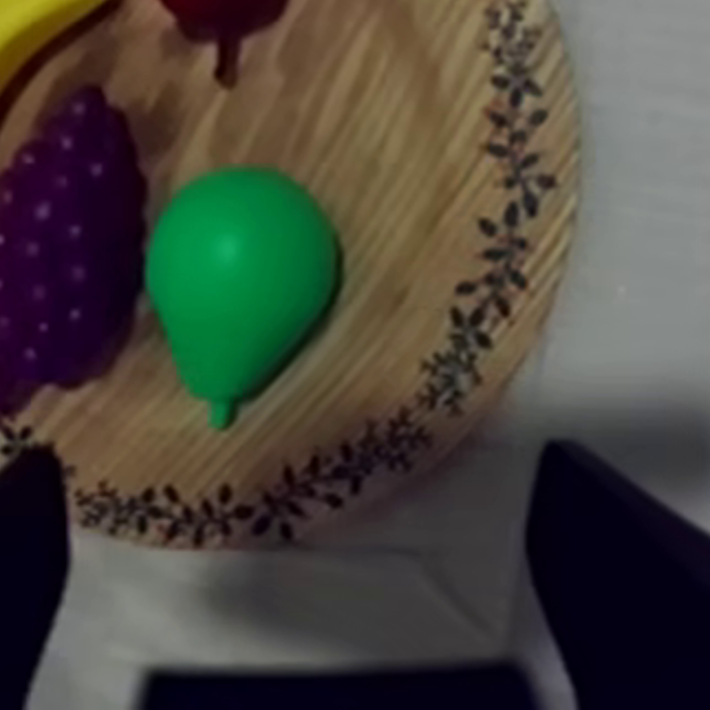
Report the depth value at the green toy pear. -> 287 millimetres
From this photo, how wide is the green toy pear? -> 67 millimetres
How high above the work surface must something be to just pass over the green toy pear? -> 60 millimetres
